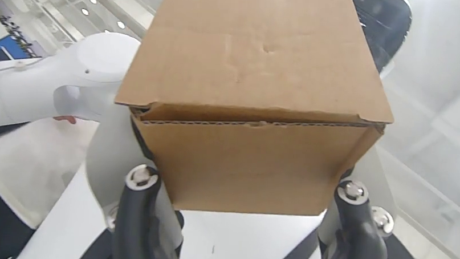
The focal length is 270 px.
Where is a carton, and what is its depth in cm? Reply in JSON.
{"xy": [256, 67], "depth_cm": 8.9}
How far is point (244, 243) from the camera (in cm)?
24.3
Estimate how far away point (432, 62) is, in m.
3.69
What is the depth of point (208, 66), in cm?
8.9
